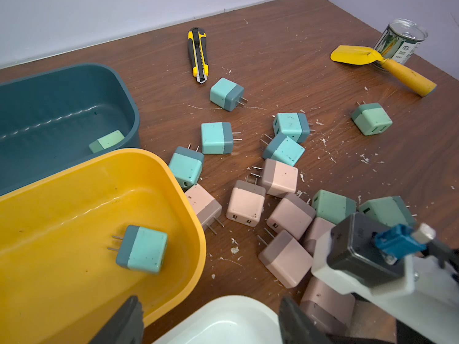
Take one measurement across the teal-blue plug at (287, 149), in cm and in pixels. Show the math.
Real size ≈ 5.1 cm
Edge pixels: (267, 144), (302, 153)
Size in the image = sqrt((302 - 267)^2 + (153 - 144)^2) = 36 px
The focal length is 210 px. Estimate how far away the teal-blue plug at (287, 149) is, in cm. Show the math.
Depth = focal length * real size / size in the image = 210 * 5.1 / 36 = 29.8 cm
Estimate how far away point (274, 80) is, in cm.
41.6
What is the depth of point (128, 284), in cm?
22.3
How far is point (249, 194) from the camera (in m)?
0.257
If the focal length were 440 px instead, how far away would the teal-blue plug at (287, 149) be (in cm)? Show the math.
Depth = focal length * real size / size in the image = 440 * 5.1 / 36 = 62.3 cm
